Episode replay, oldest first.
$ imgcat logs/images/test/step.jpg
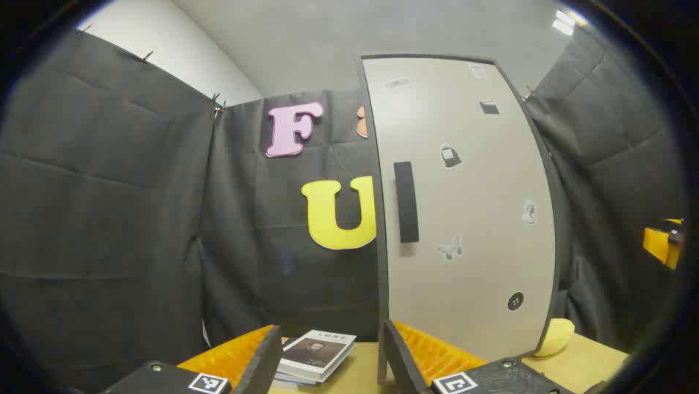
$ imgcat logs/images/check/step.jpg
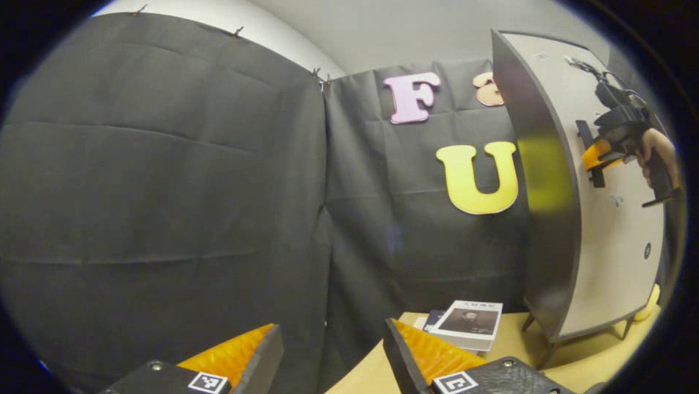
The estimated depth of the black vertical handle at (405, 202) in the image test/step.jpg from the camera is 37.7 centimetres.
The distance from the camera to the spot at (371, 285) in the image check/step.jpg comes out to 102.0 centimetres.
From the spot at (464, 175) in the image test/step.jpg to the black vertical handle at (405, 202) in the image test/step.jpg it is 13.9 centimetres.
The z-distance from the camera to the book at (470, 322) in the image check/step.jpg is 50.4 centimetres.
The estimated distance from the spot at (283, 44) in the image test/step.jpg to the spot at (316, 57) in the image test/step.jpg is 41.4 centimetres.
